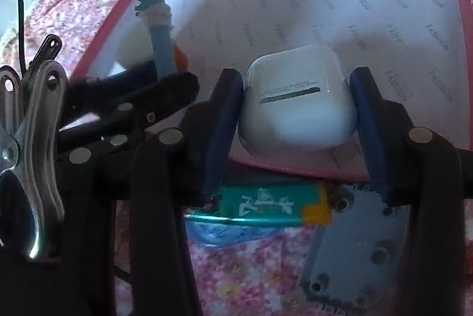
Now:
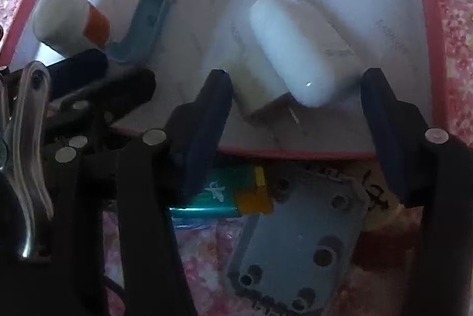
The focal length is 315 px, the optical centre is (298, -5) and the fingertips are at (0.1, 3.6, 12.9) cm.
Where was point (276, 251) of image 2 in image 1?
[340, 258]
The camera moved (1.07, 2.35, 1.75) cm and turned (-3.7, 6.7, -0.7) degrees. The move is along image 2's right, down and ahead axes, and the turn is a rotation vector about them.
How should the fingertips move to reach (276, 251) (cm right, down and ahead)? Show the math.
Match in image 1: (340, 258)
Lens distortion: too large to triangulate
Depth ≈ 8.9 cm
Right of the camera ≈ -0.8 cm
Down from the camera ≈ 9.6 cm
From the fingertips = (right, down, depth) - fingertips = (-0.8, 9.6, 8.9) - (0.1, 3.6, 12.9) = (-0.9, 6.0, -4.0) cm
Would closing now pinch that exact spot? no
